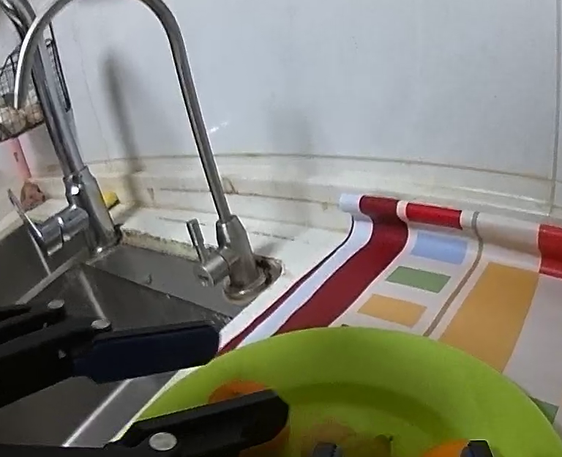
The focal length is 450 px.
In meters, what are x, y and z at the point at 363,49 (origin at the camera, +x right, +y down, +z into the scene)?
(0.052, -0.132, 0.309)

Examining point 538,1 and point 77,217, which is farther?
point 77,217

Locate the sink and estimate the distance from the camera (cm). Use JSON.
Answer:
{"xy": [87, 290], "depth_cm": 47.6}

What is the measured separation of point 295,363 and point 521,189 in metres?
0.189

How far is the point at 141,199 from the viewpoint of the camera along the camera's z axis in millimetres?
595

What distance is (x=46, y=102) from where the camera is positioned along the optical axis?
46.3cm

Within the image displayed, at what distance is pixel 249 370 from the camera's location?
0.767 ft

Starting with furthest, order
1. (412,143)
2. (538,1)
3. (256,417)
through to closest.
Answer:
(412,143) → (538,1) → (256,417)

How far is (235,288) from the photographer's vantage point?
1.200 feet

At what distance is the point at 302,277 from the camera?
1.107 feet

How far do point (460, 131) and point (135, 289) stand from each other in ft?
1.080

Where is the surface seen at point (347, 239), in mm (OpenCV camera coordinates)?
(54, 9, 368)

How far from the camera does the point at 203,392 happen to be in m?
0.226

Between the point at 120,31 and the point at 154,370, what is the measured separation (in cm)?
46.2

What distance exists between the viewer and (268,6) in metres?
0.343

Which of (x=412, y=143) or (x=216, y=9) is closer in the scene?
(x=412, y=143)

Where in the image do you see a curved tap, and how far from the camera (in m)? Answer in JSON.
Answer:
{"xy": [200, 136], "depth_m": 0.318}

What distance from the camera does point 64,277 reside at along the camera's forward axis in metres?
0.526

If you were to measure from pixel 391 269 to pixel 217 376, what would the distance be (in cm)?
14.9
